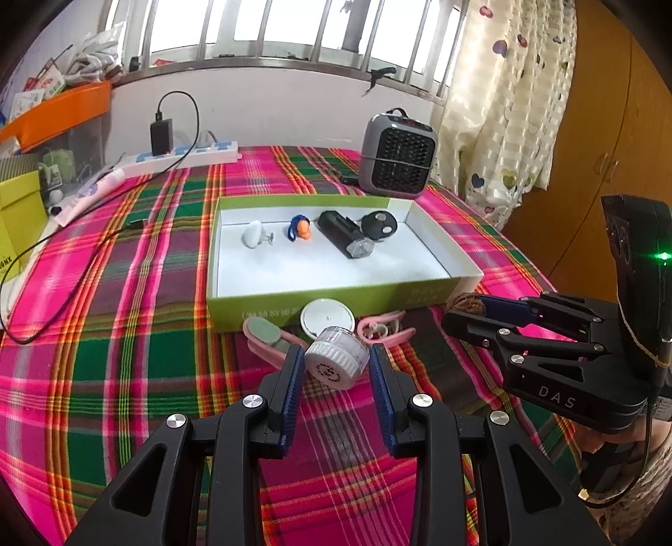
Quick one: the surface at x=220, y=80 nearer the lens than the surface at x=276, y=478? No.
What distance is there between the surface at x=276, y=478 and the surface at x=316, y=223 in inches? ~10.0in.
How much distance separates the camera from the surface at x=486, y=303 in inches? ~6.7in.
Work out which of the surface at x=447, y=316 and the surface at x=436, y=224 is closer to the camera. The surface at x=447, y=316.
